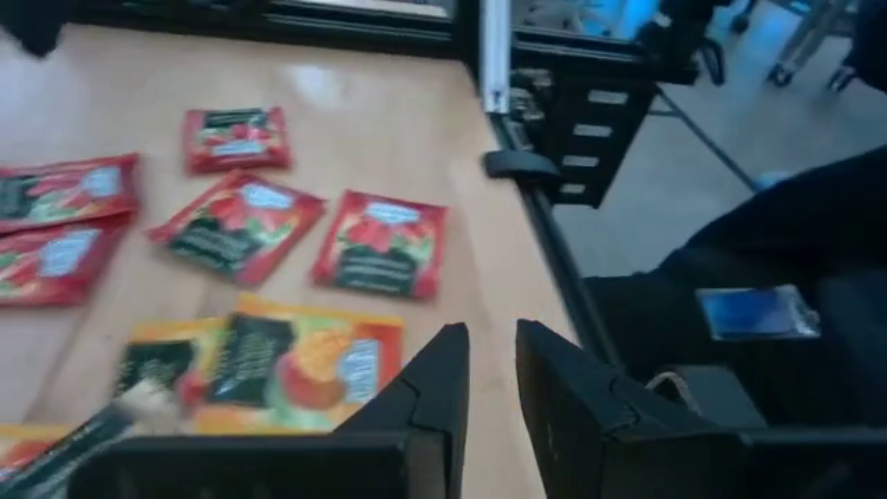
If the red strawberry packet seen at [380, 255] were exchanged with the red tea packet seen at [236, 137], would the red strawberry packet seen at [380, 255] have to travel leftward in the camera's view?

yes

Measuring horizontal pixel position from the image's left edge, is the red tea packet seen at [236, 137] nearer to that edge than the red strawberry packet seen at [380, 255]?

yes

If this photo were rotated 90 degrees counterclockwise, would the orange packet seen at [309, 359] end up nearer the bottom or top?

bottom

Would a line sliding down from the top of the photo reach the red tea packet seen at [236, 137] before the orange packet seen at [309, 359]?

yes

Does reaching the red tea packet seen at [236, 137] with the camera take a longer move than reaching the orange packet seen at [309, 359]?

yes

